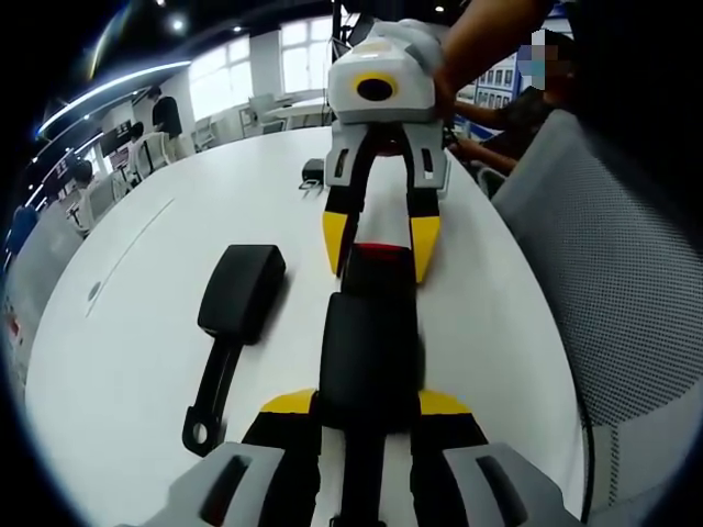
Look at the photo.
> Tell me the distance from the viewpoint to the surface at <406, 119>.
14.6 cm
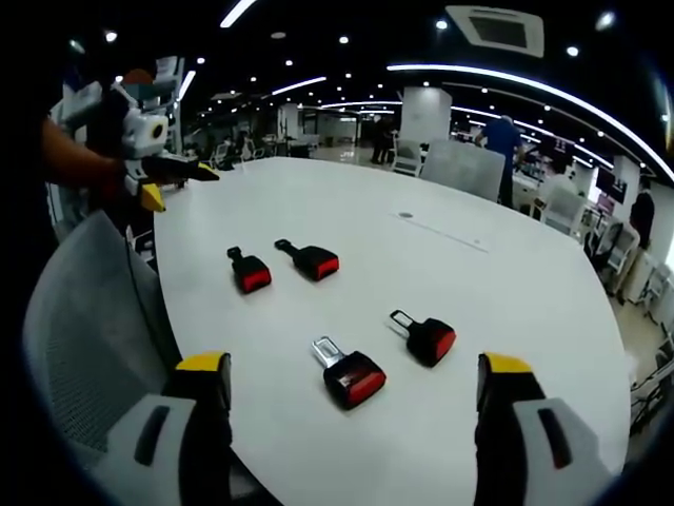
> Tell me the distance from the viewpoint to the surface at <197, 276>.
34.3 cm
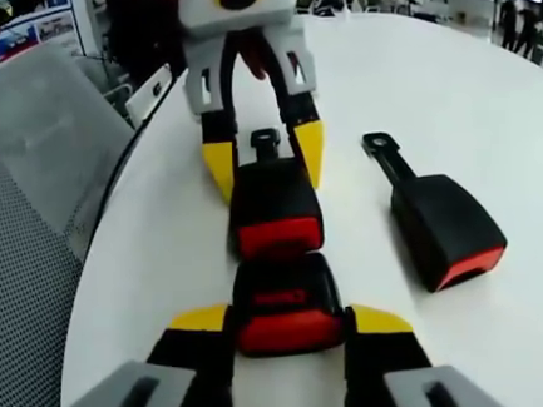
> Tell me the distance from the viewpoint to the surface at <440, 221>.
12.1 cm
